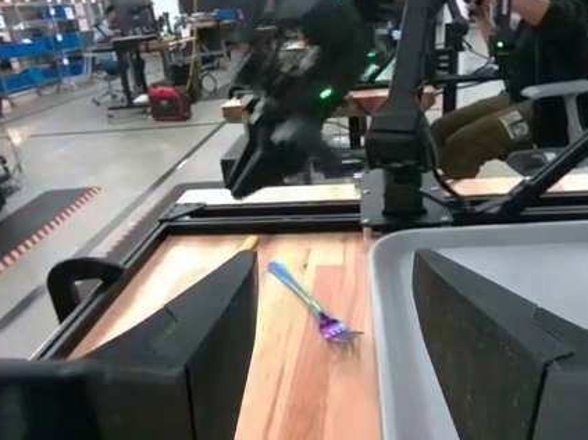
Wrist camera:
From the tips of the fingers, how far forward along the approach axis is the fork at (309, 304)? A rough figure will do. -> 345 millimetres
How far left or right of the fingertips is the fork at (309, 304)? A rough figure will do. -> Left by 2 millimetres
